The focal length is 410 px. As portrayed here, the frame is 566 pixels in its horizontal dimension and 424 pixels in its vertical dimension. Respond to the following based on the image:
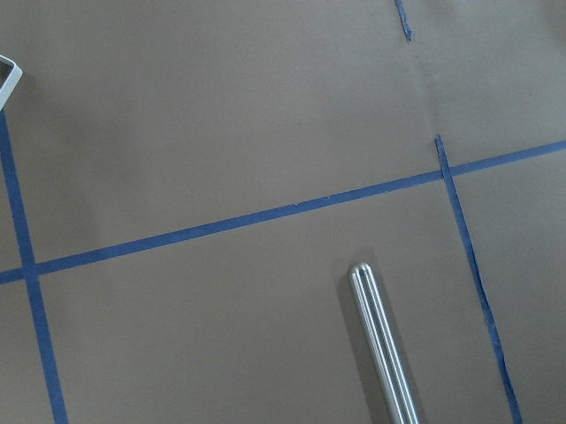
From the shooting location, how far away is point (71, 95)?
14.28 inches

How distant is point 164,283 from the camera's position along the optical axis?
35.9cm

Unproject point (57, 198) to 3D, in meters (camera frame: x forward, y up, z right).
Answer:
(0.350, 0.014, -0.192)

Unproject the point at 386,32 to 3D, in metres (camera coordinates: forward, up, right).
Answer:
(0.437, 0.194, 0.109)

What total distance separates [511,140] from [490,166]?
1.70 inches

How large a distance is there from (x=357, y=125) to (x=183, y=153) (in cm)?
17.5

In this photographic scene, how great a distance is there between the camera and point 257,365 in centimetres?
36.6

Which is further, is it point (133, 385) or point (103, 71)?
point (103, 71)

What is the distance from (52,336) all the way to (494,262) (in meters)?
0.423

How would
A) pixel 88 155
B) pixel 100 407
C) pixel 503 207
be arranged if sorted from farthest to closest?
pixel 503 207, pixel 88 155, pixel 100 407

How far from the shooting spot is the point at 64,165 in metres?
0.354

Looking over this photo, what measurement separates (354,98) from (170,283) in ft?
0.835

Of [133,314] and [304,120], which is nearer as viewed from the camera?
[133,314]

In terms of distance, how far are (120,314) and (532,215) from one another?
0.428 meters

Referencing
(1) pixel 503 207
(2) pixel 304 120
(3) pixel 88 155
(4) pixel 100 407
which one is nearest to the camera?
(4) pixel 100 407

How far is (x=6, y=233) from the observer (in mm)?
338

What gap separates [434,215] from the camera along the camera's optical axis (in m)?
0.422

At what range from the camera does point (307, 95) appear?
410mm

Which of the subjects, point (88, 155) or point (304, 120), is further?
point (304, 120)

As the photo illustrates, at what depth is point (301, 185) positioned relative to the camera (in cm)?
39.6

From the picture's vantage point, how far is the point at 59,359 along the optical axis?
334 mm

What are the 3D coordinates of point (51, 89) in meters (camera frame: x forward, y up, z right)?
(0.360, 0.110, -0.203)

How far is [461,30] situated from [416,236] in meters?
0.240
